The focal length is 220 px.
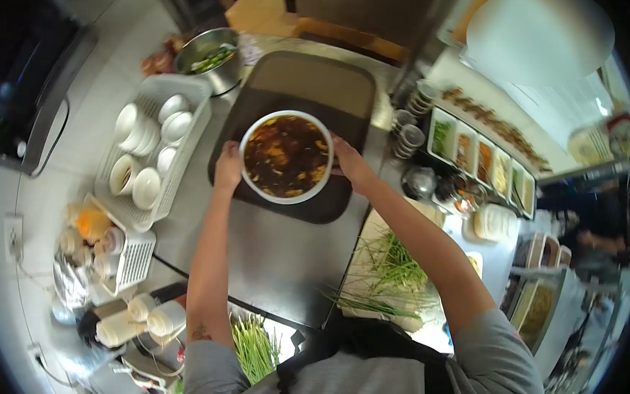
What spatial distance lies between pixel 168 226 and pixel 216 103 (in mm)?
383

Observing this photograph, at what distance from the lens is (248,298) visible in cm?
48.6

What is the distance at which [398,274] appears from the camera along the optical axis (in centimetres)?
46.0

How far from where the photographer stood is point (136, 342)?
0.42 m

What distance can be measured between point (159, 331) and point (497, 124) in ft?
2.80

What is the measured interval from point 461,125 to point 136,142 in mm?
831

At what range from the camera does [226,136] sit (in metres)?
0.53

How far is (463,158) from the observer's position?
46.5 centimetres

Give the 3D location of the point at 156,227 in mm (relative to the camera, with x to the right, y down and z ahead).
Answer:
(-433, 79, 488)

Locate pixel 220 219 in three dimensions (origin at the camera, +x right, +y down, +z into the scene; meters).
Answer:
(-0.165, 0.039, 0.360)

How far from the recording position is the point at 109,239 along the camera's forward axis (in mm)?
324

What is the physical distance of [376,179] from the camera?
1.171 feet

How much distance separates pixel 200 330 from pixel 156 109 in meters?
0.65

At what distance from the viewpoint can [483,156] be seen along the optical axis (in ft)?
1.54

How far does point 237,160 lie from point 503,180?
0.68 meters

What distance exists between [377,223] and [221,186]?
342 millimetres

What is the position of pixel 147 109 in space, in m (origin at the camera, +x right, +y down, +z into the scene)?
(-0.522, -0.282, 0.507)

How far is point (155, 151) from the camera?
52.9 centimetres
